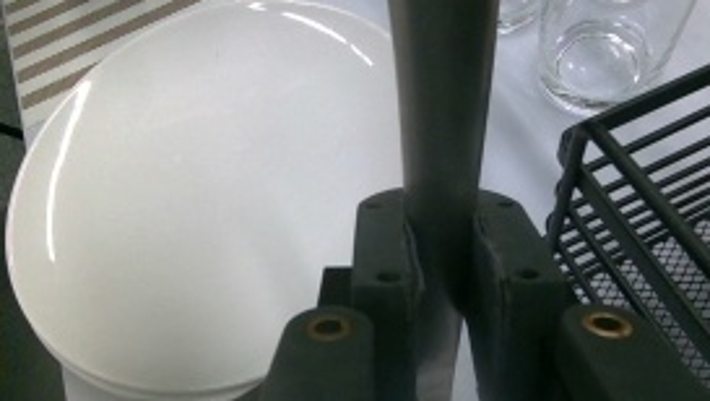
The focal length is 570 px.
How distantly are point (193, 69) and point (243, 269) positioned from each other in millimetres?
122

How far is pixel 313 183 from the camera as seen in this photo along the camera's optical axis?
25.9cm

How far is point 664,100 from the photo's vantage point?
111 millimetres

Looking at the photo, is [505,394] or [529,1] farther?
[529,1]

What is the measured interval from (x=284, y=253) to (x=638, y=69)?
167mm

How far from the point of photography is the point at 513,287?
74mm

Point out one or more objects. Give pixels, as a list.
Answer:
- flat grey metal utensil (440, 48)

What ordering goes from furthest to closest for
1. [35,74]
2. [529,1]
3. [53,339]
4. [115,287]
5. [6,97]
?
1. [6,97]
2. [35,74]
3. [529,1]
4. [115,287]
5. [53,339]

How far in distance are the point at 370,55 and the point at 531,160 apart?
0.092 metres

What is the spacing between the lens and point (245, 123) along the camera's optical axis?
0.939ft

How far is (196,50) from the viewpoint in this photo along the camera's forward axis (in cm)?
30.6

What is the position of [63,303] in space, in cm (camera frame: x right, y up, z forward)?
(-12.2, -4.3, 24.3)

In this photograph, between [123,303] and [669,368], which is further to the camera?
[123,303]

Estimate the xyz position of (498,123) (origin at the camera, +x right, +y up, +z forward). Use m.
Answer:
(0.068, 0.037, 0.266)

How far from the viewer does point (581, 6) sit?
0.209 meters

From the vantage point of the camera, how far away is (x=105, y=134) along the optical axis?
291mm

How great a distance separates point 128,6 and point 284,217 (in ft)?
0.655

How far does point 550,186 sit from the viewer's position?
245mm
